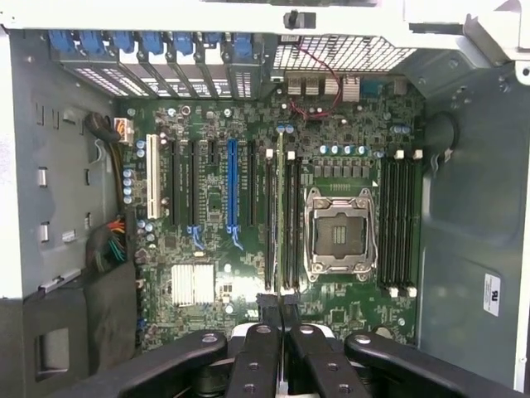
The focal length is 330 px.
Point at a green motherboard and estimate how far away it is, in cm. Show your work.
Location: (225, 173)
Opposite edges: (137, 218), (419, 210)
Span in the image = √((419 − 137)² + (218 − 210)²) = 282 px
Physical span ≈ 30.5 cm
Distance = focal length × physical span ÷ span in the image = 330 × 30.5 ÷ 282 = 35.7 cm
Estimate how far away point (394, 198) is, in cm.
35.3
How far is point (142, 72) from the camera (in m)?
0.258
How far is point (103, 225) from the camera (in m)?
0.296
